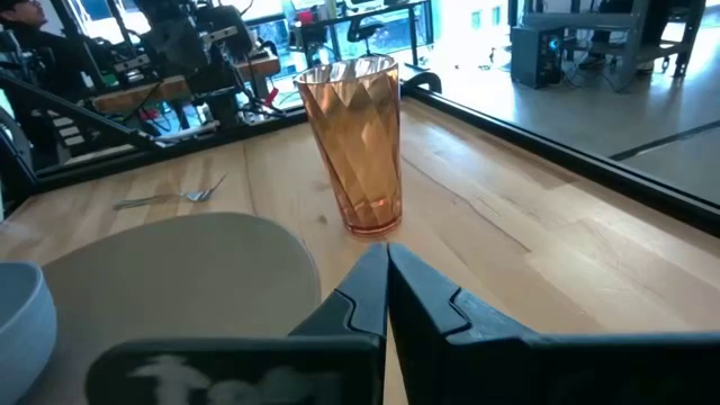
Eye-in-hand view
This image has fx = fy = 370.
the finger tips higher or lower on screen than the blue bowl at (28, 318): higher
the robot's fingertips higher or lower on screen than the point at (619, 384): higher
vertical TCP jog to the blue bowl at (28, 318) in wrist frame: 0.10 m down
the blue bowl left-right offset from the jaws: 0.23 m to the left
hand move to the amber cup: 0.02 m to the left, 0.04 m up, 0.21 m forward
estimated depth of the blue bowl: 0.24 m
